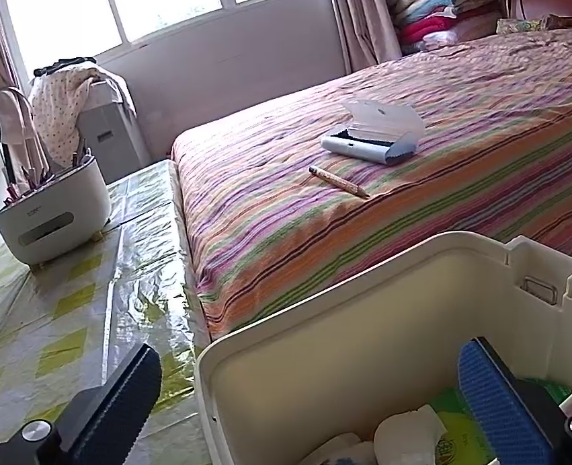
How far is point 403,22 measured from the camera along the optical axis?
2.559m

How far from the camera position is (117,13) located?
237.3cm

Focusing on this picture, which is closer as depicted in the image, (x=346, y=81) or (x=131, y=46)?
(x=346, y=81)

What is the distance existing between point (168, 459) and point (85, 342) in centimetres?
19.1

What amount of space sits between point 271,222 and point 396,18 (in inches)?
109.55

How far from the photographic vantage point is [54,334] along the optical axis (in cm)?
37.3

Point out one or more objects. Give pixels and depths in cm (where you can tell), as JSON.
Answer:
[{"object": "cream plastic bin", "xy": [566, 313], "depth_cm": 20.2}, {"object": "pale-blue open case", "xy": [371, 141]}, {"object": "pencil", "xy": [339, 182], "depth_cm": 45.2}, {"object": "striped bed", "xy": [512, 151], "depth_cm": 43.4}]

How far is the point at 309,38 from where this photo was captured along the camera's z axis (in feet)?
9.174

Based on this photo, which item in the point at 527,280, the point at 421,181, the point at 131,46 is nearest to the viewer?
the point at 527,280

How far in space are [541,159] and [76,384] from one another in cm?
54.9

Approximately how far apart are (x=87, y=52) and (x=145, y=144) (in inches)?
30.92

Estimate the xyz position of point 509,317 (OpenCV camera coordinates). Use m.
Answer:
(0.156, 0.060, 0.255)

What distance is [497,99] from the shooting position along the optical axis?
0.593 metres

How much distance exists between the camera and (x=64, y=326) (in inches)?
15.14

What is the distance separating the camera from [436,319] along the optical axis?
290 millimetres

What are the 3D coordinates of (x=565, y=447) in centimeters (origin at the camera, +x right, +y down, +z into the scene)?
(5.6, 4.4, 6.1)

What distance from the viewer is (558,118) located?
463 mm

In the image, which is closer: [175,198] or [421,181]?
[421,181]
